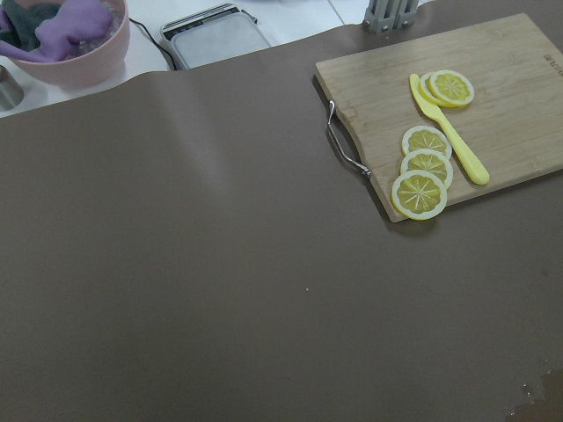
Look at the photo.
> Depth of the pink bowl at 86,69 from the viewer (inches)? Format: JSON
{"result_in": 22.6}
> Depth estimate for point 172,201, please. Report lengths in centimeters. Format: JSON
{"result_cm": 46.1}
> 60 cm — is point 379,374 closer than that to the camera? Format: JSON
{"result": true}
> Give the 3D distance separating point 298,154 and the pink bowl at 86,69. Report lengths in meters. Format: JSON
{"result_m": 0.334}
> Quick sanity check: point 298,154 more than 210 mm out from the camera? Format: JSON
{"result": true}
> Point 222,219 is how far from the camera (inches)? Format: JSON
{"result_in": 17.8}
